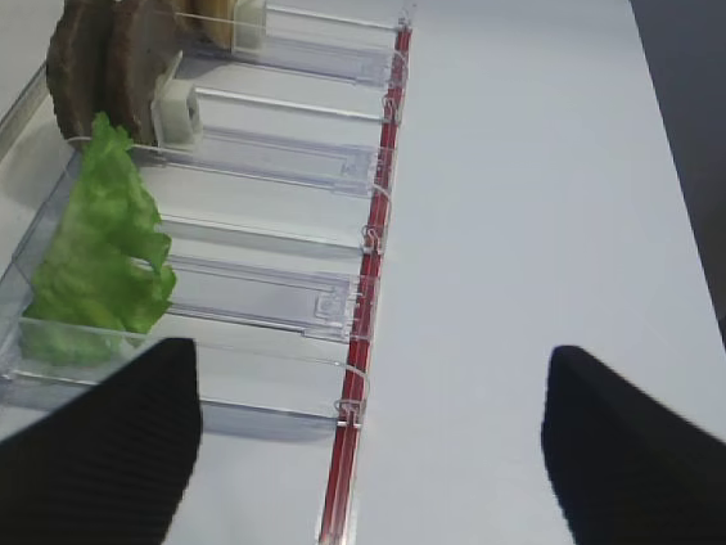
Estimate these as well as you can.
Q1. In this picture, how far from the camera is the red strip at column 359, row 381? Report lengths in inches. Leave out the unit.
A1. 12.6

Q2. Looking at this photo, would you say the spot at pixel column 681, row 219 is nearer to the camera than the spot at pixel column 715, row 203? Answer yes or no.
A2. Yes.

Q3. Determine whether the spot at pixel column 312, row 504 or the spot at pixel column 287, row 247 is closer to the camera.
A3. spot at pixel column 312, row 504

